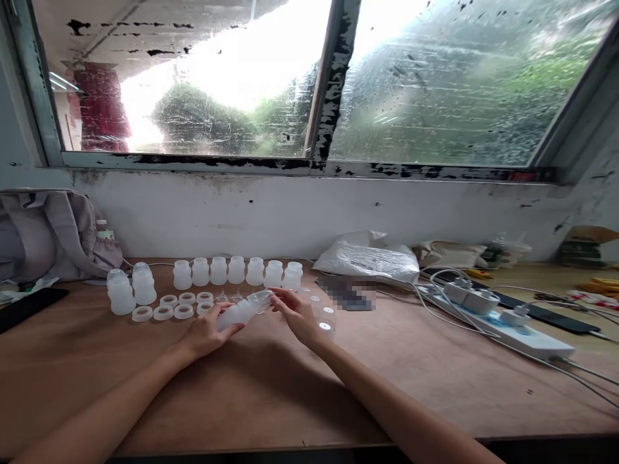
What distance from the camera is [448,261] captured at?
1.041 meters

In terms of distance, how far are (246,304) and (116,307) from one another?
0.298 meters

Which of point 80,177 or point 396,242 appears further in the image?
point 396,242

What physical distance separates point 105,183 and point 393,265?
0.987 metres

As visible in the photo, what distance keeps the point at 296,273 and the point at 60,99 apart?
2.998 metres

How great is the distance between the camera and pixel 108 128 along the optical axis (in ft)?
4.880

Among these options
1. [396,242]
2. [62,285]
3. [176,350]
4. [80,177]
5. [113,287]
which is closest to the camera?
[176,350]

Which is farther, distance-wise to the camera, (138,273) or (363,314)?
(363,314)

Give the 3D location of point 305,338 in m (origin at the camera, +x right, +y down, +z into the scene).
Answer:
(-0.007, 0.226, 0.353)

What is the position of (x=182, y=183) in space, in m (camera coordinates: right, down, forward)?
(-0.400, -0.217, 0.581)

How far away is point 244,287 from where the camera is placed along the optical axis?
59.1cm

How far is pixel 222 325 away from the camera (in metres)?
0.334

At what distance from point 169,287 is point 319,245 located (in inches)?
22.77

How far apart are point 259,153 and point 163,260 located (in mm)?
633

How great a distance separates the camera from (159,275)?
1.681ft

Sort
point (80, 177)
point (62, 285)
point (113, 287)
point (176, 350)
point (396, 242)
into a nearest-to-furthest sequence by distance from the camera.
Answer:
point (176, 350) → point (113, 287) → point (62, 285) → point (80, 177) → point (396, 242)

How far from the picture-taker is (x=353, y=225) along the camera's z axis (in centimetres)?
91.1

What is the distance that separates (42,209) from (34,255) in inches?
6.74

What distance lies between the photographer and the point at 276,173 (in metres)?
0.735

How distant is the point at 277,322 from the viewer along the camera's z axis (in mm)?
455

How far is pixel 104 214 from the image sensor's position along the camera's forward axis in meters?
0.501

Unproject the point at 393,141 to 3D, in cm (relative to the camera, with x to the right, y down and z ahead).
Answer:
(27.8, -43.5, 93.3)

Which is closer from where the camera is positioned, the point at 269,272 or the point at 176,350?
the point at 176,350
